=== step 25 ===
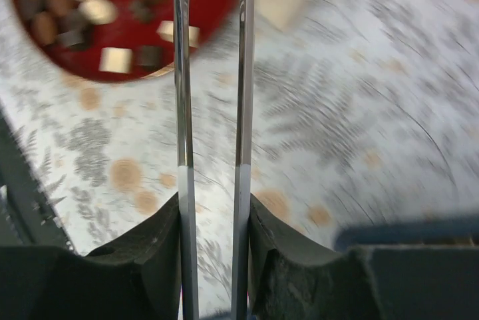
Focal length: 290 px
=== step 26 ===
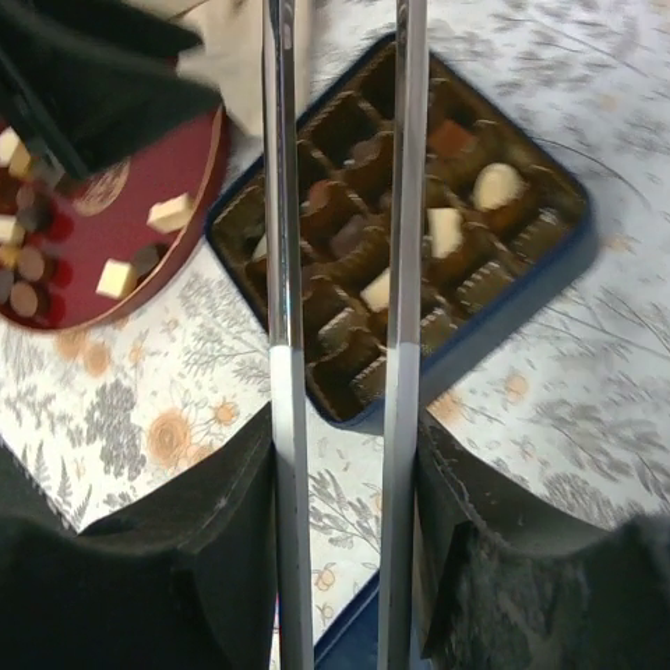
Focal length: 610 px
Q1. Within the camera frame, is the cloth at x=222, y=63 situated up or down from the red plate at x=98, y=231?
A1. Up

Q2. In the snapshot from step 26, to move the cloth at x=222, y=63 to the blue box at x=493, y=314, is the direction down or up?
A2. Down

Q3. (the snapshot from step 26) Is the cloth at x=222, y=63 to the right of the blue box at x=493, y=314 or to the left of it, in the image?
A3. Left

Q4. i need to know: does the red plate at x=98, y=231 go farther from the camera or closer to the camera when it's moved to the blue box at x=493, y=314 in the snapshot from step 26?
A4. Closer

